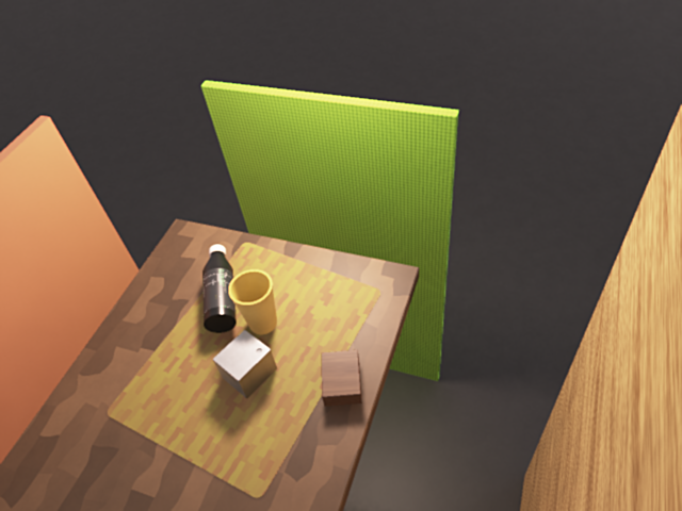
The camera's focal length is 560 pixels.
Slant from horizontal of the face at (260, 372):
90 deg
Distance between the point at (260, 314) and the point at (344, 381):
0.173 m
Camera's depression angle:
49 deg
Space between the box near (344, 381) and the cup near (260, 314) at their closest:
0.107 m
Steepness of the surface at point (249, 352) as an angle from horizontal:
0 deg
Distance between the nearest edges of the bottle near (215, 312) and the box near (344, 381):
0.162 m
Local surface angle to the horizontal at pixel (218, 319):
89 deg
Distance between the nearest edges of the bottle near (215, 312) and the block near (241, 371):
0.048 m
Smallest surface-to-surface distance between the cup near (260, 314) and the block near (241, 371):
0.023 m
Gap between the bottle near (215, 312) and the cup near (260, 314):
0.014 m
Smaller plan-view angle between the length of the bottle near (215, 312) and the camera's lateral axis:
80 deg
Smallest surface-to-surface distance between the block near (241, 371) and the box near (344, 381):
0.074 m
